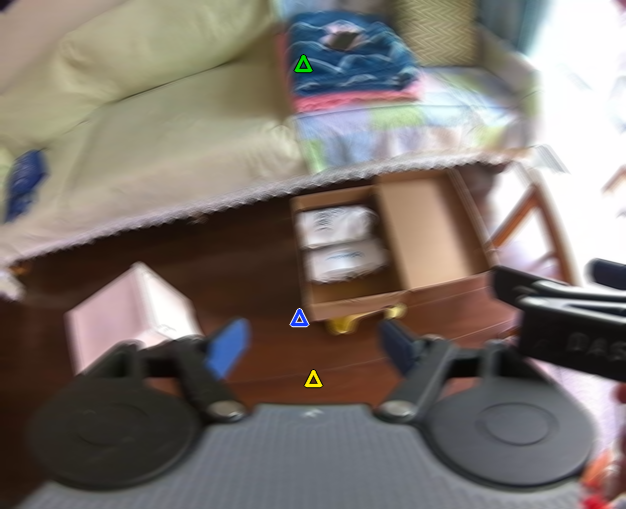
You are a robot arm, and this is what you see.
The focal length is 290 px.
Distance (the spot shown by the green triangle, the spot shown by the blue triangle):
31 inches
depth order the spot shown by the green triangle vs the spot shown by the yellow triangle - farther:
The spot shown by the yellow triangle
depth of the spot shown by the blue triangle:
38 inches
